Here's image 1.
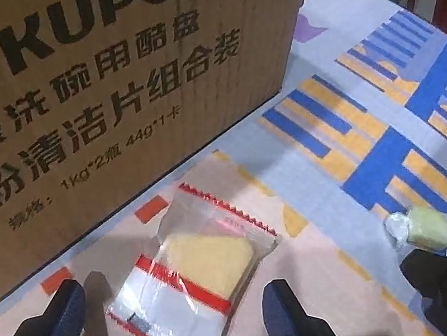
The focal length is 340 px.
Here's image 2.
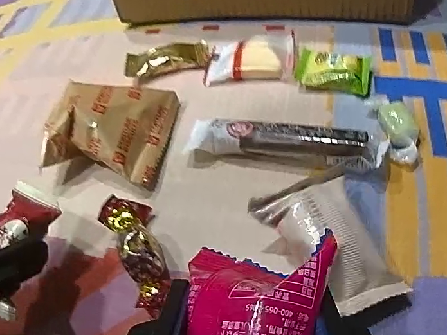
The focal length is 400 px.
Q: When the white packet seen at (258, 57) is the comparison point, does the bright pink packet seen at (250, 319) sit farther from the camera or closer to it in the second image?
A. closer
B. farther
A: A
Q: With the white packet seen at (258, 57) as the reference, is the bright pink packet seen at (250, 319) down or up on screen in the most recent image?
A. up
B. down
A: B
